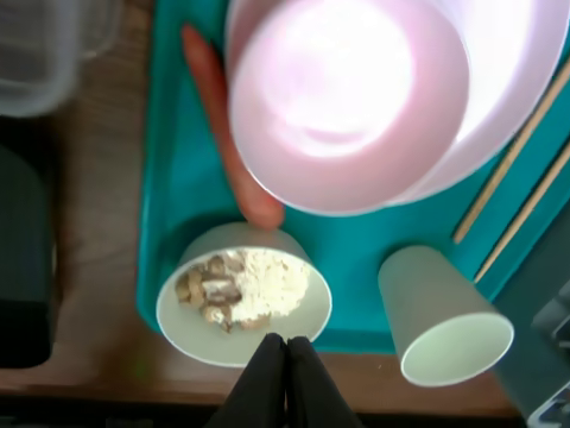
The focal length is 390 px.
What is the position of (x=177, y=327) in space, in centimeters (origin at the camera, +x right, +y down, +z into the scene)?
(-7.7, 8.2, 27.7)

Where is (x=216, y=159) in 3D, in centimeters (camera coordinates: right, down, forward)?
(-4.4, -3.5, 24.9)

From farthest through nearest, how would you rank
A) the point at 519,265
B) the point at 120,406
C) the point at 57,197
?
the point at 120,406, the point at 519,265, the point at 57,197

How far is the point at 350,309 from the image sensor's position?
0.348 metres

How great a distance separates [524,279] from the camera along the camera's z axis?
319mm

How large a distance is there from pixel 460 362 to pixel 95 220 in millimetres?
281

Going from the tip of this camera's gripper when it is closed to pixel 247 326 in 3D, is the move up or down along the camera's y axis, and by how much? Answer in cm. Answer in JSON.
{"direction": "down", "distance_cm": 5.7}

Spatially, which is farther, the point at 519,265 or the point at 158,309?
the point at 519,265

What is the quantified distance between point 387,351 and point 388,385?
91 millimetres

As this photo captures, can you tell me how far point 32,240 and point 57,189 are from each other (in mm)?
48

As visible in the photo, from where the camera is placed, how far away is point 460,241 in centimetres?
31.5

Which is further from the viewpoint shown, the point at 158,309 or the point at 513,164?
the point at 513,164

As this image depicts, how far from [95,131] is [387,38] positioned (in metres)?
0.180

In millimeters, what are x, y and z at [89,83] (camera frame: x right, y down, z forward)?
(-110, -73, 217)

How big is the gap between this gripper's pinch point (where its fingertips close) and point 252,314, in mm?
215

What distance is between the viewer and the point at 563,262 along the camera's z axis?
0.953 feet

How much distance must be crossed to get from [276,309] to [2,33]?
0.243 meters

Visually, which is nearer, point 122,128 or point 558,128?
point 122,128

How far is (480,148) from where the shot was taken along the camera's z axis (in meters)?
0.249

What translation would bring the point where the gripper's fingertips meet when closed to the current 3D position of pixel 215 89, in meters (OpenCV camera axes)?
(-0.037, -0.101, 0.113)

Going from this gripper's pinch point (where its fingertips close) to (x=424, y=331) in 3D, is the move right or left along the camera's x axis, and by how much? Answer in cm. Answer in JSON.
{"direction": "right", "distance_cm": 8.8}

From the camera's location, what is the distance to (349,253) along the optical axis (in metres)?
0.308

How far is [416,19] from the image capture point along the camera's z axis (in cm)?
19.1

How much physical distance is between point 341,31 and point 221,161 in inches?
3.90

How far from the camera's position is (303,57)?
0.705ft

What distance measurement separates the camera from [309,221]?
0.286 m

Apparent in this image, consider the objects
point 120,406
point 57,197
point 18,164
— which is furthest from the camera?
point 120,406
